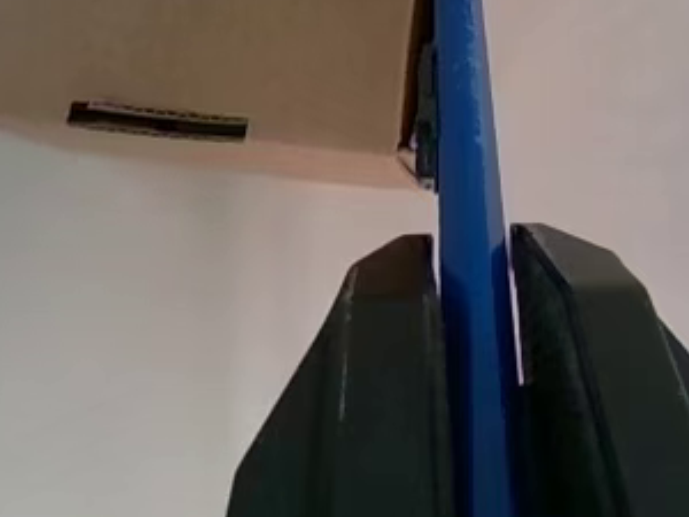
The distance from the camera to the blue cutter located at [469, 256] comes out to eight centimetres.
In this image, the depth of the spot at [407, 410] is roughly six centimetres.
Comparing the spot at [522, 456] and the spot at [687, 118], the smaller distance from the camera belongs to the spot at [522, 456].
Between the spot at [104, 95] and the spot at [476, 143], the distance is eight centimetres.
